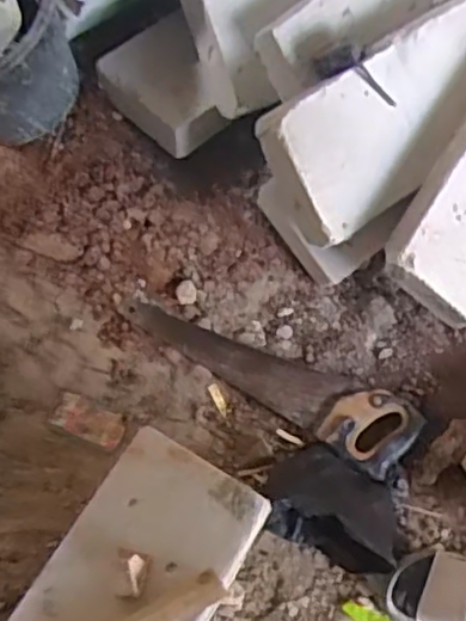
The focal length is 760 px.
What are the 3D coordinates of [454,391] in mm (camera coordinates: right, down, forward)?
(348, 127, 1188)

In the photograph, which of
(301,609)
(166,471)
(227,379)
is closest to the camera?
(166,471)

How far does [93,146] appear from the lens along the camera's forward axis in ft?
4.07

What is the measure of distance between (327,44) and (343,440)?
23.05 inches

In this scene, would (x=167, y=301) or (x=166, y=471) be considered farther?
(x=167, y=301)

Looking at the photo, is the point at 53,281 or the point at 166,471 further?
the point at 53,281

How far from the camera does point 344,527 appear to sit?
1.04m

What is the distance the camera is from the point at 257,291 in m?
1.26

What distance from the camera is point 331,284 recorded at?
4.122ft

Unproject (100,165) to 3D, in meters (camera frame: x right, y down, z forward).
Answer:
(-0.211, -0.232, 1.243)

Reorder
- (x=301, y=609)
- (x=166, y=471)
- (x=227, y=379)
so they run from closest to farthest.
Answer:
1. (x=166, y=471)
2. (x=301, y=609)
3. (x=227, y=379)

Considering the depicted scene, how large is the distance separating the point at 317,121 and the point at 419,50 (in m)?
0.21

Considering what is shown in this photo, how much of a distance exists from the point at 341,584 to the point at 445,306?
0.44 meters

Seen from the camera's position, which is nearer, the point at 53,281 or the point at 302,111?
the point at 302,111

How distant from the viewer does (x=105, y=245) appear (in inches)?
49.08

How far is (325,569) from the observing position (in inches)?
44.52

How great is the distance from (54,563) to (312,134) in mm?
648

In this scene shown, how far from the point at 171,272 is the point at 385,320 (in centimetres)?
35.5

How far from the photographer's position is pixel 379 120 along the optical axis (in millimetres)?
1090

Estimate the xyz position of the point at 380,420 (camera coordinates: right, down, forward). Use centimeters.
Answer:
(22.9, 17.2, 117.4)

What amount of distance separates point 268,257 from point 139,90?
1.080 ft

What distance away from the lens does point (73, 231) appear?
1.25 metres

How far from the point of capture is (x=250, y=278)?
1.26 m
